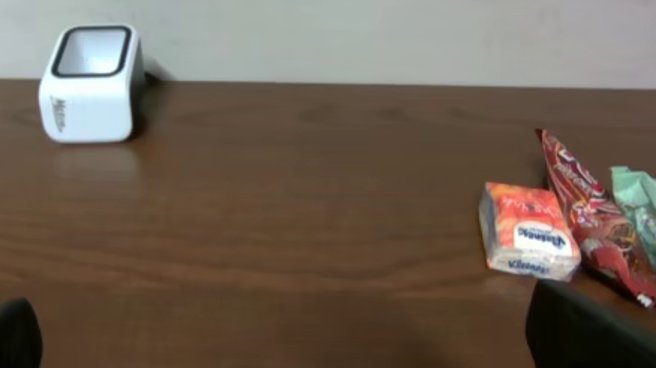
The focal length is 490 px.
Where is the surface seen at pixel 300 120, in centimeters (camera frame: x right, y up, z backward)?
(-3.1, 7.0, -52.7)

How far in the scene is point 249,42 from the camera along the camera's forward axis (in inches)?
22.82

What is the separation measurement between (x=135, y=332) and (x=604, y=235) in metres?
0.316

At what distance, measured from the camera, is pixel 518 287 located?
342mm

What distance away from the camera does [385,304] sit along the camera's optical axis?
32.2 centimetres

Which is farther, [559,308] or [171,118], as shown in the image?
[171,118]

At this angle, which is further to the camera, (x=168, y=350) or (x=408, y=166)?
(x=408, y=166)

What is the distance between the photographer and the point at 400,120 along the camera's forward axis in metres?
0.538

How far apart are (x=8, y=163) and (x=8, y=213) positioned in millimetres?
82

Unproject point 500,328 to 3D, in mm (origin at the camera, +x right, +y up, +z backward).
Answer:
(103, -87, -313)

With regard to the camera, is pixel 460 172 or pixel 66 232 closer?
pixel 66 232

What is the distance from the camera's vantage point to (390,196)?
42.0cm

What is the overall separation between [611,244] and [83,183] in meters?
0.408

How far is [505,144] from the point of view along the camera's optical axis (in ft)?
1.656

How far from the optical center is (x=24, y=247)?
339 millimetres

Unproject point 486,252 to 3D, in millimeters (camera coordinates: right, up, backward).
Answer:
(111, -48, -365)

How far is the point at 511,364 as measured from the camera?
29.3 centimetres

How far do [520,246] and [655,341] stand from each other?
0.912ft

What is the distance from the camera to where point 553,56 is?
607mm

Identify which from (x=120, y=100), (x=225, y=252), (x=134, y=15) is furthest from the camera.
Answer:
(x=134, y=15)

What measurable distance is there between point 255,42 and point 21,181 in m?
0.307

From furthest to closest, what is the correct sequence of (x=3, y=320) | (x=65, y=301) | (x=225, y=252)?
1. (x=225, y=252)
2. (x=65, y=301)
3. (x=3, y=320)

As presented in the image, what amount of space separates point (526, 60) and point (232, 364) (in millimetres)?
510
